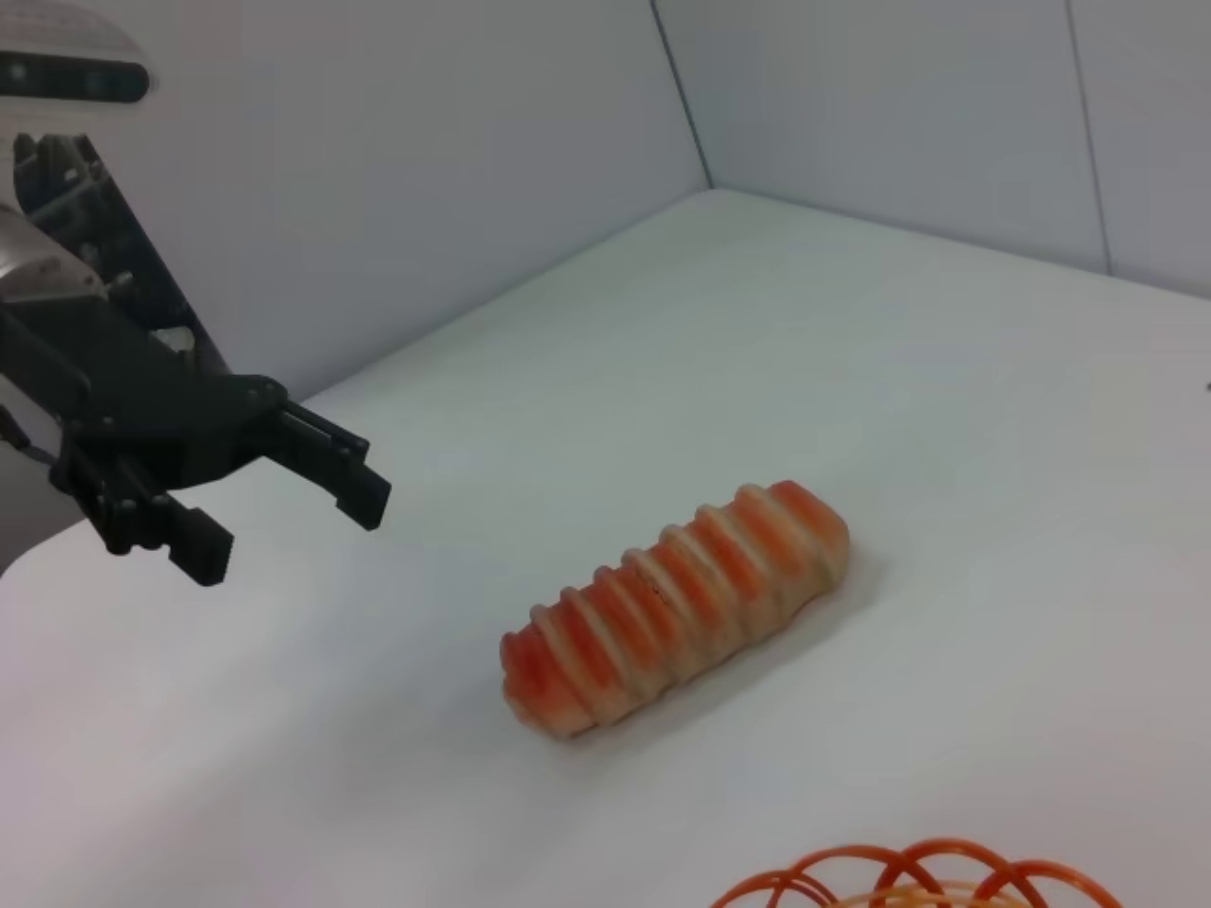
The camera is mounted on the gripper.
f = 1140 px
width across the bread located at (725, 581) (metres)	0.05
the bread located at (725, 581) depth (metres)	0.43
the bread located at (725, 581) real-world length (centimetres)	15
